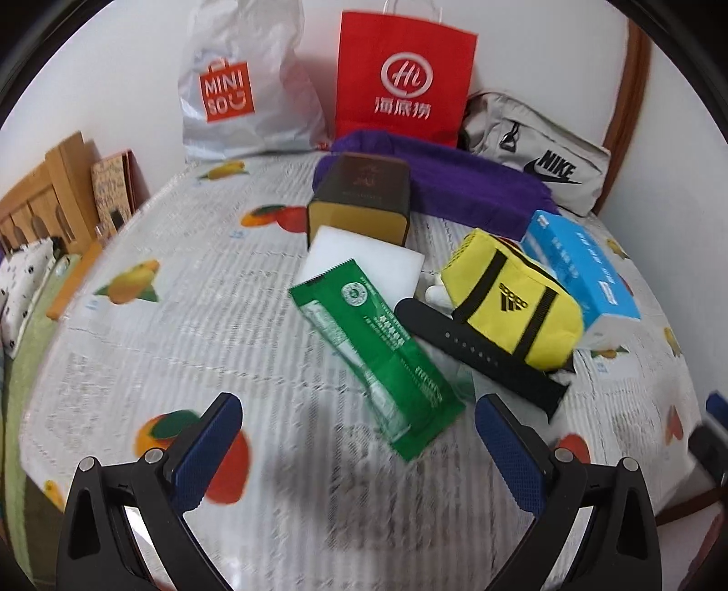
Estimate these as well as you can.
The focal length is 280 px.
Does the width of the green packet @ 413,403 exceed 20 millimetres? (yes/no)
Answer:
Yes
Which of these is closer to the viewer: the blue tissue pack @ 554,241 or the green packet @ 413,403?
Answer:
The green packet is closer.
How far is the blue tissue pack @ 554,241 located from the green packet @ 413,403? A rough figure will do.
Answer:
About 23 centimetres apart.
